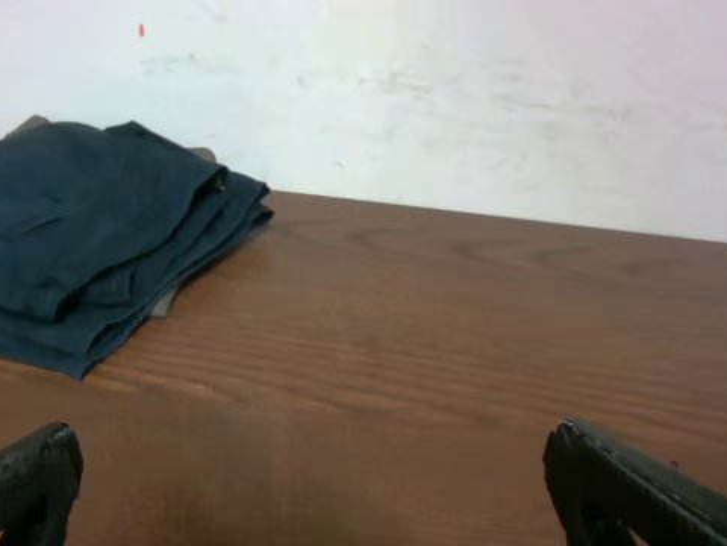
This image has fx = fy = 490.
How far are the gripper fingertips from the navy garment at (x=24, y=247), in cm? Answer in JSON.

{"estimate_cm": 35.5}

